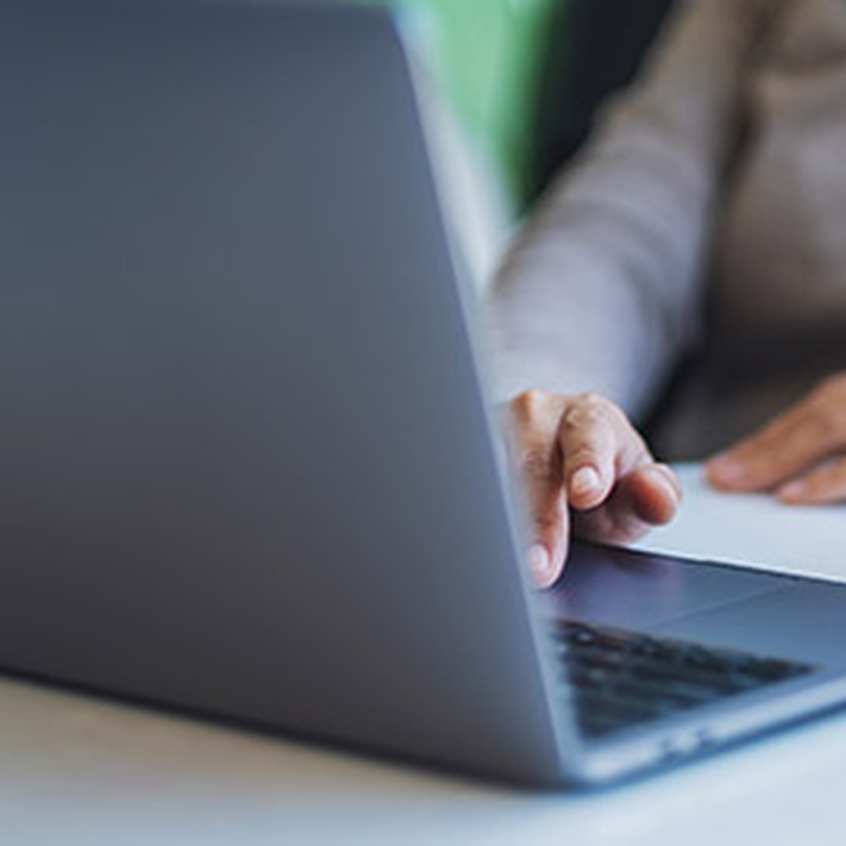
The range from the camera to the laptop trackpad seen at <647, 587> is 98 centimetres.
